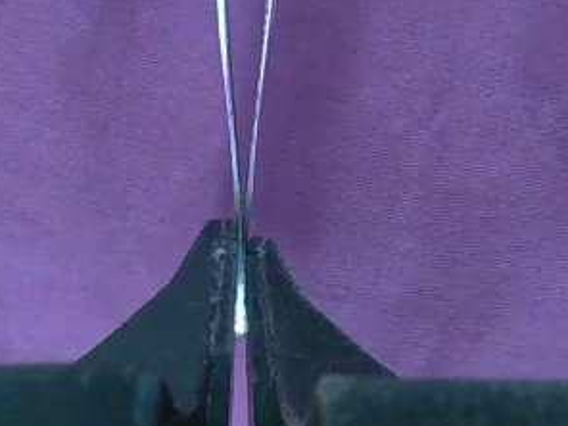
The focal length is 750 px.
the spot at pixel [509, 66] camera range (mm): 145
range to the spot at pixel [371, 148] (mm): 153
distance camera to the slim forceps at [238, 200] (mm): 154
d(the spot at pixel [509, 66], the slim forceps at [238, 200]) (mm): 59
